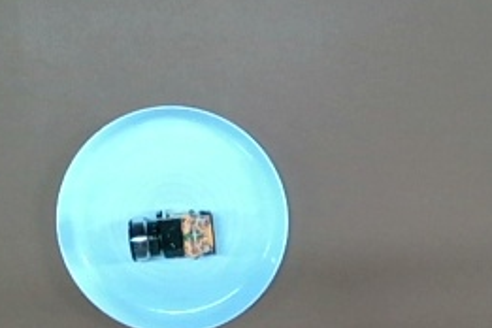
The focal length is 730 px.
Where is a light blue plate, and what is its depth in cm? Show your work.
Location: (163, 159)
Opposite edges: (57, 220), (287, 220)
Apparent span = 287 - 57 = 230 px
Physical span: about 18.4 cm
Distance = focal length * physical span / apparent span = 730 * 18.4 / 230 = 58.4 cm
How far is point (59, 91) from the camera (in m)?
0.578
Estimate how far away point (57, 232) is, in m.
0.579
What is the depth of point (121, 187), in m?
0.589
